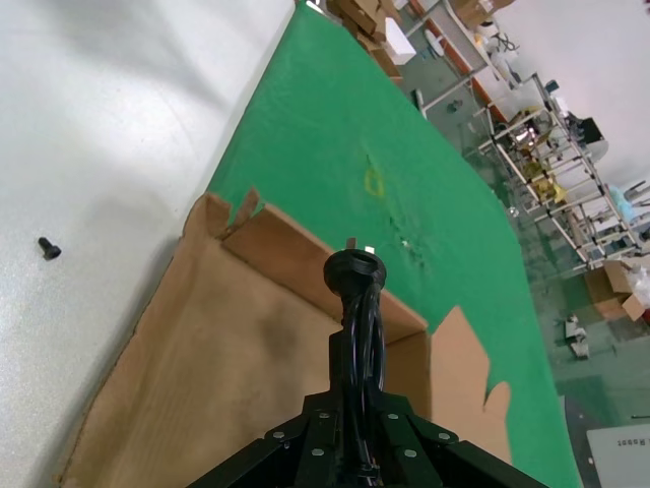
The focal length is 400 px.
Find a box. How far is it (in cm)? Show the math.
Location: (614, 300)
Edge pixels: (602, 267), (623, 316)
Apparent size = sqrt((623 - 602)^2 + (316 - 267)^2) = 53 px
Physical size: about 60.7 cm
Depth = focal length * physical size / apparent size = 400 * 60.7 / 53 = 458.1 cm
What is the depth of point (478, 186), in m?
0.765
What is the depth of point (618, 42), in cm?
404.3
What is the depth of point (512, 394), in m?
0.504
